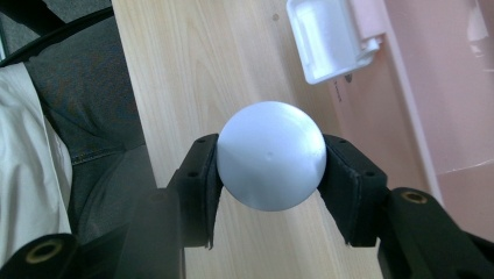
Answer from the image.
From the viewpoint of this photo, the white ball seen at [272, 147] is eight centimetres away.
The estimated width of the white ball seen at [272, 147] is four centimetres.
